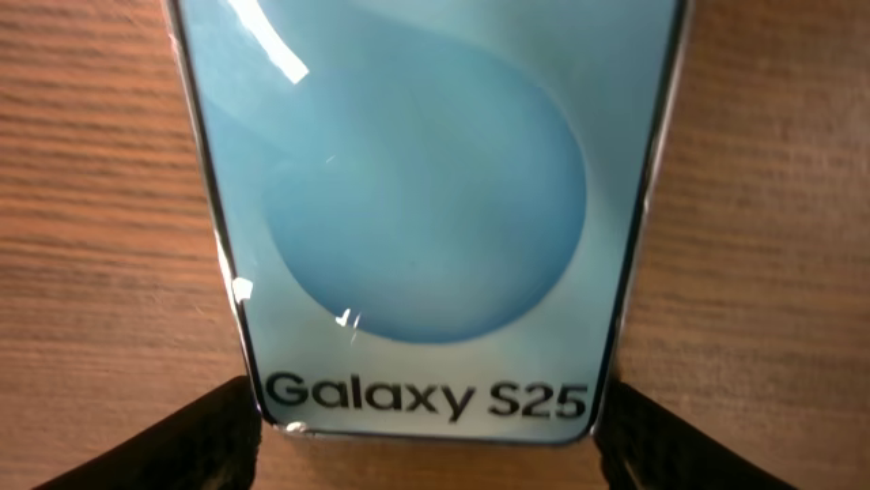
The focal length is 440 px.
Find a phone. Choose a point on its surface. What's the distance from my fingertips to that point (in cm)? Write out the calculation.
Where the fingertips would meet: at (431, 402), depth ≈ 9.5 cm
Phone: at (430, 131), depth ≈ 6.6 cm
Forward = object depth − fingertip depth = 6.6 − 9.5 = -2.9 cm
Right of the fingertips ≈ 0.0 cm
Down from the fingertips ≈ -5.1 cm
Straight-line distance = √(forward² + right² + down²) = √((-2.9)² + 0.0² + (-5.1)²) = 5.9 cm
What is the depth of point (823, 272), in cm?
8.1
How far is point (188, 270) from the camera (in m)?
0.086
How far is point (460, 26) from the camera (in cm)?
6.1
